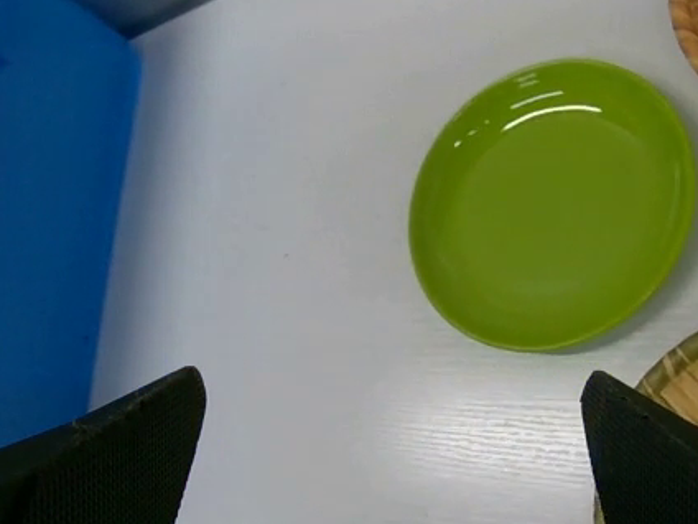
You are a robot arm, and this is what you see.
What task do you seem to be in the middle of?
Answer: Possibly reaching for a dish
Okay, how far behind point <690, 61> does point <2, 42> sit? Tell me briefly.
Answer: How much farther point <2, 42> is than point <690, 61> from the camera: 21.4 cm.
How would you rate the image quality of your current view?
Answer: The view is reasonably clear but slightly soft, with bright reflections on the shiny surfaces.
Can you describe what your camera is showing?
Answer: A shiny green plate sits on a pale tabletop, with a blue object along the left, parts of brown patterned items at the right edge, and two dark gripper fingers at the bottom.
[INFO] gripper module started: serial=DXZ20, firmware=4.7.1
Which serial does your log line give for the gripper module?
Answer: DXZ20
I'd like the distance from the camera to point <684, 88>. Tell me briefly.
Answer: In camera coordinates, point <684, 88> has a depth of 29.9 cm.
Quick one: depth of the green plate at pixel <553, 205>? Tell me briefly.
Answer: In this image, the depth of the green plate at pixel <553, 205> is roughly 32.3 cm.
